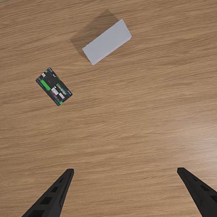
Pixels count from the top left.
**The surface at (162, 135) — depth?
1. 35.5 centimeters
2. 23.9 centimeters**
1

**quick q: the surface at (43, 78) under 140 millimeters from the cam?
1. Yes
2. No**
2

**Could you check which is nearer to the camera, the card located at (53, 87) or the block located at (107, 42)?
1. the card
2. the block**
2

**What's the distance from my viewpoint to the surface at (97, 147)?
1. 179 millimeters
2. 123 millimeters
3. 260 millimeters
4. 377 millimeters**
4

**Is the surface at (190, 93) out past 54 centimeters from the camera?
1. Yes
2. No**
2

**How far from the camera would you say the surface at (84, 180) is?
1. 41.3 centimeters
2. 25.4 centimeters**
1

